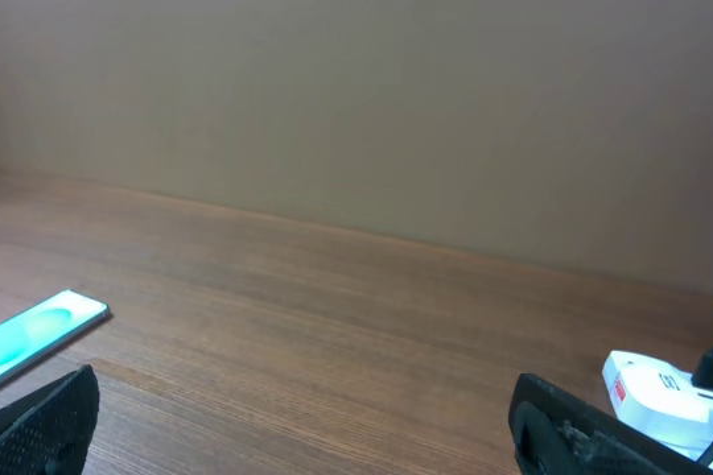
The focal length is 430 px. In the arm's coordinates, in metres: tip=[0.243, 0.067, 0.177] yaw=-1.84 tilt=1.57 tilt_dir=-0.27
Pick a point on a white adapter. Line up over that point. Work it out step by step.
White adapter: pixel (680, 413)
Where the gripper would land: below the image
Offset right in the image ≈ 0.250 m
Offset up in the image ≈ 0.132 m
Image right, in the arm's axes = (cos(yaw), sin(yaw)) = (cos(-1.84), sin(-1.84)) = (-0.266, -0.964)
Image up, in the arm's axes = (-sin(yaw), cos(yaw)) = (0.964, -0.266)
Move = offset right × image right + offset up × image up = 0.250 × (-0.266, -0.964) + 0.132 × (0.964, -0.266) = (0.061, -0.276) m
New position = tip + move = (0.243, 0.067) + (0.061, -0.276) = (0.304, -0.209) m
Distance to move = √(0.061² + (-0.276)²) = 0.283 m
Already lined up (within 0.02 m)? 0.283 ≥ 0.02, so no
